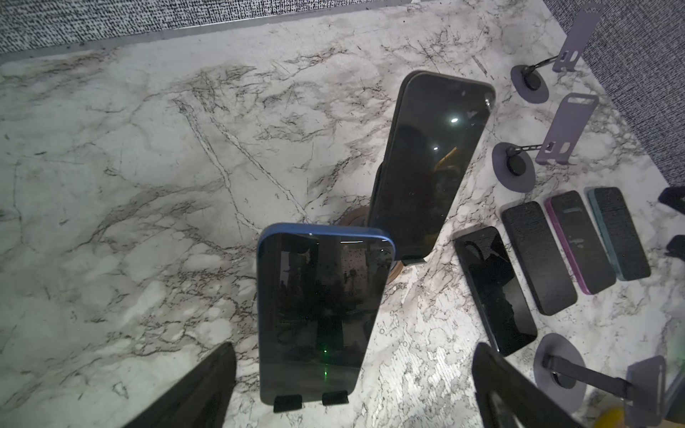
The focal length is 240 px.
Q1. Straight-line distance from the fingertips of the gripper to the blue-edged phone at (322, 266): at most 60 mm?
A1. Yes

Q2. For lining up with the dark phone stand at (512, 164), which lateral direction is correct for the gripper?
A2. Right

Q3. Answer farther or closer: relative to the camera, which way must the blue-edged phone at (322, 266) move to reach the dark phone stand at (512, 164)?
A3. Farther

